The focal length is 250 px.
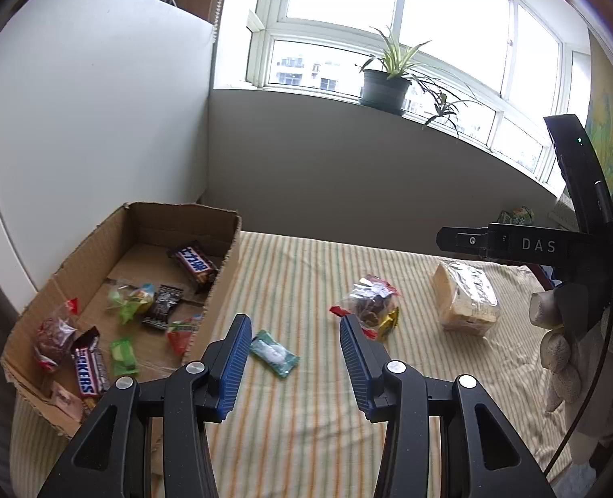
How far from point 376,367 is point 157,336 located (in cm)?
20.0

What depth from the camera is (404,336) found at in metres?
0.244

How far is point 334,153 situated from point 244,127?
268 millimetres

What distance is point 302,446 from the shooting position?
0.462 feet

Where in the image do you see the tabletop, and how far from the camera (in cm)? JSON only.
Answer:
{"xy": [300, 431], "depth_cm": 15.1}

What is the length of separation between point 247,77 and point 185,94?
0.845 metres

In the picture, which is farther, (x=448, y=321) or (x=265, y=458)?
(x=448, y=321)

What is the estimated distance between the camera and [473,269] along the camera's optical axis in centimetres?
30.6

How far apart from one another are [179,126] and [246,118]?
214 mm

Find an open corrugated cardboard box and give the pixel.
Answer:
(228, 246)

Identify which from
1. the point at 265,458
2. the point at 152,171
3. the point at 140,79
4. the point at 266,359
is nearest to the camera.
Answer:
the point at 265,458

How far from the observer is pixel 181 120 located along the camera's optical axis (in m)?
0.450

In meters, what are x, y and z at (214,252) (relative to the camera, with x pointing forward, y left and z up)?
(0.289, 0.112, -0.004)

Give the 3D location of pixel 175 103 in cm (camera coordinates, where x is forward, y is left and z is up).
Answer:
(40.2, 27.0, 30.8)

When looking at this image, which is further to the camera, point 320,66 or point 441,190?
point 320,66

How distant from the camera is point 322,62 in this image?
1.094 m

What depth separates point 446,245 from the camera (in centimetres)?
17.1

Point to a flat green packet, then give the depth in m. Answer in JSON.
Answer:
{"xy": [274, 353], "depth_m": 0.202}

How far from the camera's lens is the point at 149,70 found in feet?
0.897

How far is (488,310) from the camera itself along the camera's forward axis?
23.2 cm
